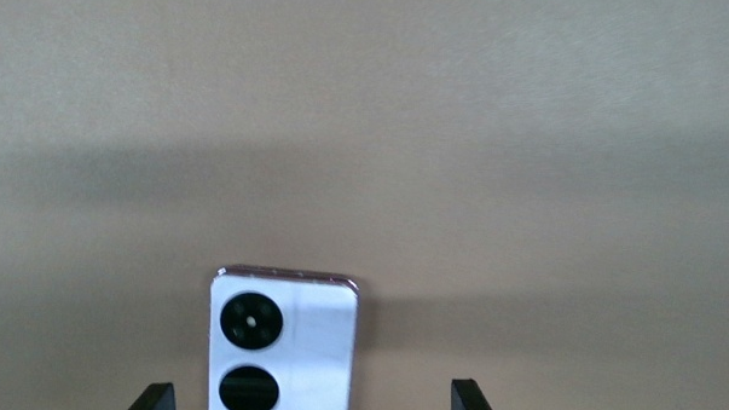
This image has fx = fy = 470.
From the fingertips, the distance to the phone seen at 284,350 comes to 6.9 cm.
